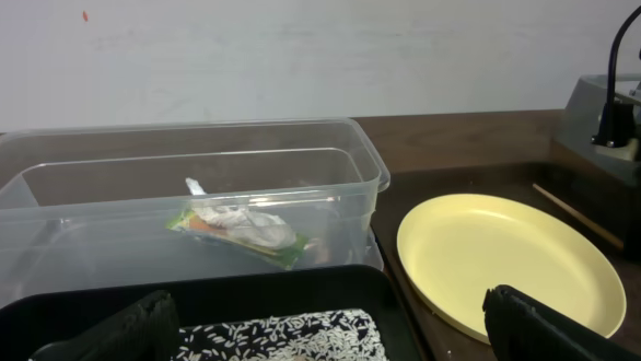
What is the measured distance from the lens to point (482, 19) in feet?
1.880

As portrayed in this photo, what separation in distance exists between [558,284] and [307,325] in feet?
0.727

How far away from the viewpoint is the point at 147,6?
0.489 m

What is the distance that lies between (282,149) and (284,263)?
129mm

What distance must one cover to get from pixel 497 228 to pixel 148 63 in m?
0.516

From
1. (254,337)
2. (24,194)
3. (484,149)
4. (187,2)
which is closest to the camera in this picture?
(254,337)

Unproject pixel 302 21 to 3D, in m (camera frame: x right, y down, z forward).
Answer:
(-0.027, -0.238, 0.531)

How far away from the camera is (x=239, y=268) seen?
277 millimetres

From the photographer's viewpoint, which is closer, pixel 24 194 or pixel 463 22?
pixel 24 194

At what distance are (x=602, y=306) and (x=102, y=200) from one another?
1.504 feet

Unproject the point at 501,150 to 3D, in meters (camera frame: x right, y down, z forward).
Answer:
(0.276, -0.046, 0.533)

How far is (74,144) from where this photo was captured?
32.8 cm

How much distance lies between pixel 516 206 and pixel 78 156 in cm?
43.8

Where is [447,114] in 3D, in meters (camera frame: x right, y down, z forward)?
(0.235, -0.122, 0.647)

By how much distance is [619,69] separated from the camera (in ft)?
2.169

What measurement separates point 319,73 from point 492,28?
0.986 feet

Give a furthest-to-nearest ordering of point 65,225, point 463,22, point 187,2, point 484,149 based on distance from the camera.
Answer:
point 463,22 > point 484,149 > point 187,2 > point 65,225

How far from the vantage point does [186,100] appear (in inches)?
22.11

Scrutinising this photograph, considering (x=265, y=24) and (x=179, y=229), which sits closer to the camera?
(x=179, y=229)

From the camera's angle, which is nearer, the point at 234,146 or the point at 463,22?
the point at 234,146

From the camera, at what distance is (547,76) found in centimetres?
64.5

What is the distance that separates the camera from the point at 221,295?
0.856 ft

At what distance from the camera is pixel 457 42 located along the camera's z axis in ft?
1.921
